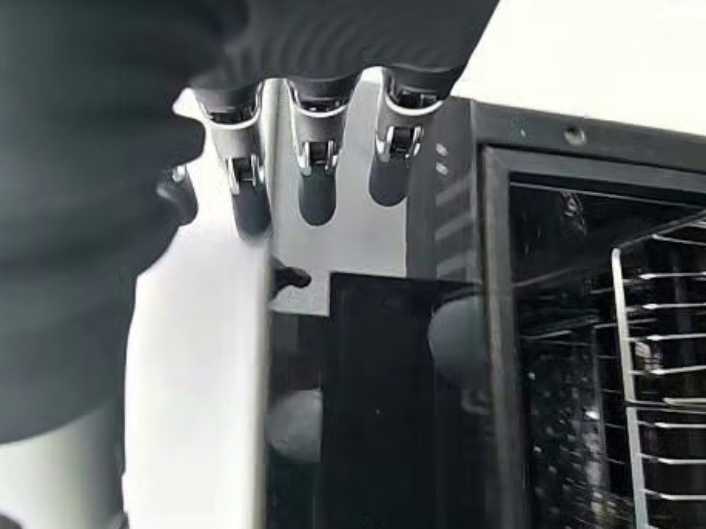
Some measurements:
Query: Say the depth of the spot at pixel (119, 469). Answer in a sentence.
Result: The scene depth at the spot at pixel (119, 469) is 77 millimeters.
Query: between the spot at pixel (57, 517) and the spot at pixel (679, 195) which is further from camera
Answer in a sentence.
Result: Out of the spot at pixel (57, 517) and the spot at pixel (679, 195), the one further from the camera is the spot at pixel (679, 195).
Query: Give me the direct distance from the spot at pixel (57, 517) to the spot at pixel (256, 466). Answer in a sentence.
Result: The actual distance between the spot at pixel (57, 517) and the spot at pixel (256, 466) is close to 108 millimeters.
